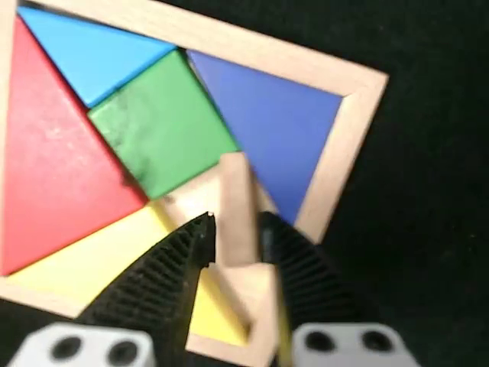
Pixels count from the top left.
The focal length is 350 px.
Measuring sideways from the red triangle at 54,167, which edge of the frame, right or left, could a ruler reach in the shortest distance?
left

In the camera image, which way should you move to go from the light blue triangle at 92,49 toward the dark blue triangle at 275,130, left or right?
right

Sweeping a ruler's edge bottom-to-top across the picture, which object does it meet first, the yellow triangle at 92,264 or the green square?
the yellow triangle

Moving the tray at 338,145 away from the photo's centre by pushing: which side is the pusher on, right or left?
left

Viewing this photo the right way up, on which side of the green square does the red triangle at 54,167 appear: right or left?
left

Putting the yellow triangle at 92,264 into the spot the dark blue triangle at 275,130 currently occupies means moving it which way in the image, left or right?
right

